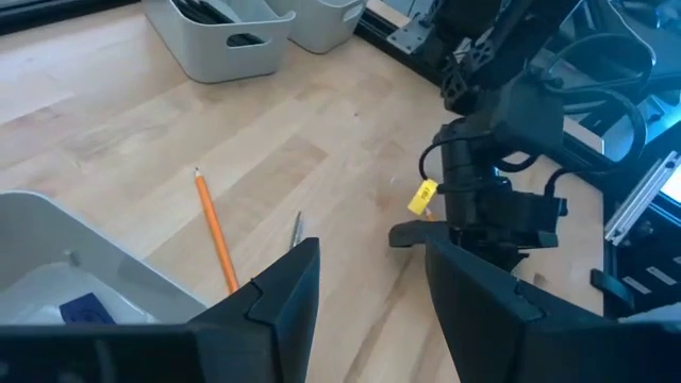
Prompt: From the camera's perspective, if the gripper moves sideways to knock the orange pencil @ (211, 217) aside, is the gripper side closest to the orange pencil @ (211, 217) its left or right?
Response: Left

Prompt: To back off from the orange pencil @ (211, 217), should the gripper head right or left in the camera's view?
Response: Right

